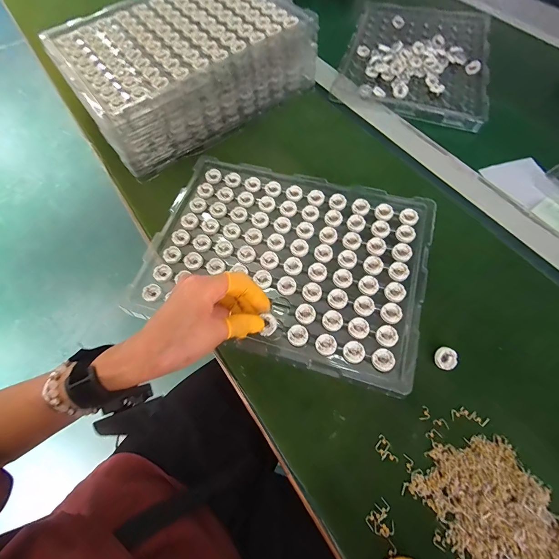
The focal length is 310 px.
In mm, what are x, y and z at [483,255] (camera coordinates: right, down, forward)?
(262, -31, 395)

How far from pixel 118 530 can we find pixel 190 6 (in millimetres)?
719

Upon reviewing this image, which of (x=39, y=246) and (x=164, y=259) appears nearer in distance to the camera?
(x=164, y=259)

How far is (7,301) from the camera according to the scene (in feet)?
3.852

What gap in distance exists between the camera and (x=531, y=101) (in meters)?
0.871

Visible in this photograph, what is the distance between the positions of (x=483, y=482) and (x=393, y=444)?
7.8cm

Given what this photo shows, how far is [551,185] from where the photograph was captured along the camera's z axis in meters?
0.442

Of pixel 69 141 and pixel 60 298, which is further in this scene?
pixel 69 141

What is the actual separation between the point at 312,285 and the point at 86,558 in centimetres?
32.5

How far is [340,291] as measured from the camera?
0.367 meters

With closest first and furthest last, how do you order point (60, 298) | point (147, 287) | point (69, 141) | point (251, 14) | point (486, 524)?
1. point (486, 524)
2. point (147, 287)
3. point (251, 14)
4. point (60, 298)
5. point (69, 141)

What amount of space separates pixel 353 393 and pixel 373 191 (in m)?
0.268

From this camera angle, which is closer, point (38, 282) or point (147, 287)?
point (147, 287)

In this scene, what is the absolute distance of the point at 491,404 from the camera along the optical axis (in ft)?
1.038

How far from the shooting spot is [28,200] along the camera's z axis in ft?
4.573

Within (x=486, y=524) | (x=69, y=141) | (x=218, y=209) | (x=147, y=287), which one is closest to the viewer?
(x=486, y=524)

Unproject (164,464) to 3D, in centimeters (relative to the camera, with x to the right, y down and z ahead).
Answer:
(-15.5, 24.9, 41.3)

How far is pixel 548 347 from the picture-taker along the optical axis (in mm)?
337

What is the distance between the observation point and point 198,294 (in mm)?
259

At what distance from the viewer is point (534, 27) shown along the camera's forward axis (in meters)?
0.645

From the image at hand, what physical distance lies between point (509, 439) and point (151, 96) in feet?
1.868

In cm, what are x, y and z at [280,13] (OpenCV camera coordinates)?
(0.2, -40.9, 47.2)

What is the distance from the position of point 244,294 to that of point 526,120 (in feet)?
3.571
